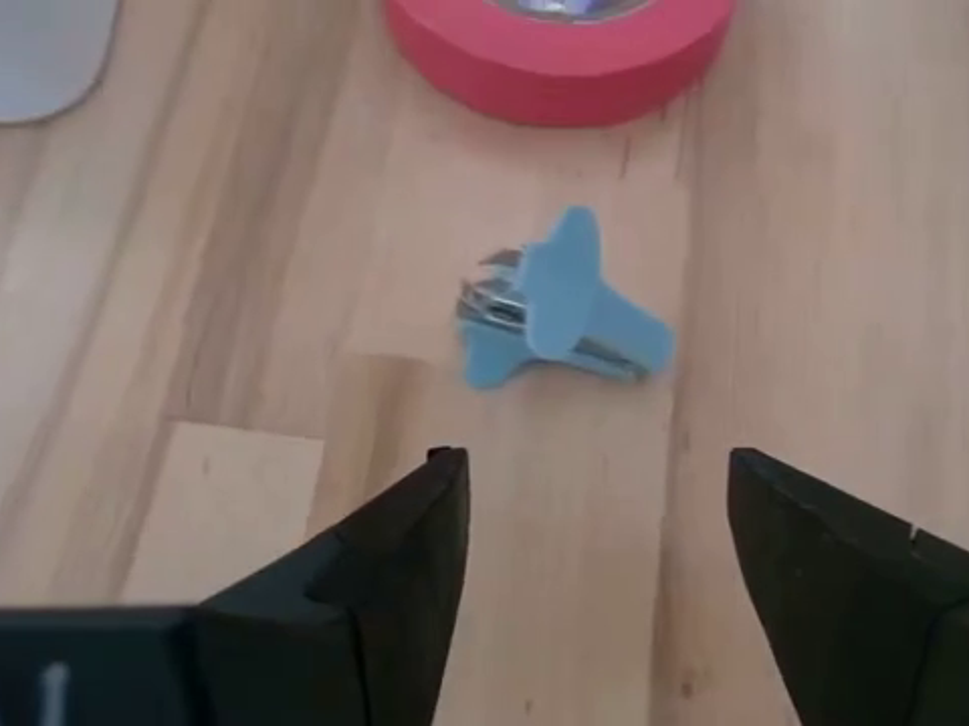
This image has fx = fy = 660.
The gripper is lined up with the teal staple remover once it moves 1.1 centimetres left and 1.8 centimetres up.
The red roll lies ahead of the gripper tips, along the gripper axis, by 10.1 centimetres.
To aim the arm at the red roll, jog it 1.0 centimetres left and 7.1 centimetres up.
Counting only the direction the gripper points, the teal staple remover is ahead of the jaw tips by 4.1 centimetres.
